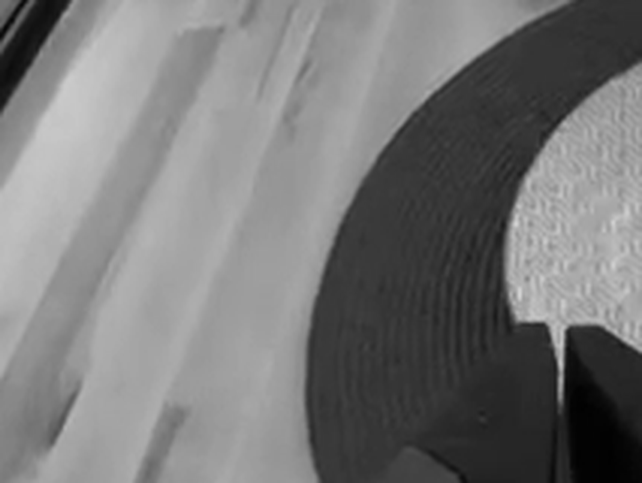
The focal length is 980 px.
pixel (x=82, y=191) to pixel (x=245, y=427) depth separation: 13 cm
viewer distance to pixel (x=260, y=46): 54 cm
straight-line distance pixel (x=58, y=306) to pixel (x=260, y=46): 18 cm
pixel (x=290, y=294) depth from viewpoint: 42 cm
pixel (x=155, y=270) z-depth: 46 cm
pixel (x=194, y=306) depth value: 44 cm
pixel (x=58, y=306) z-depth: 47 cm
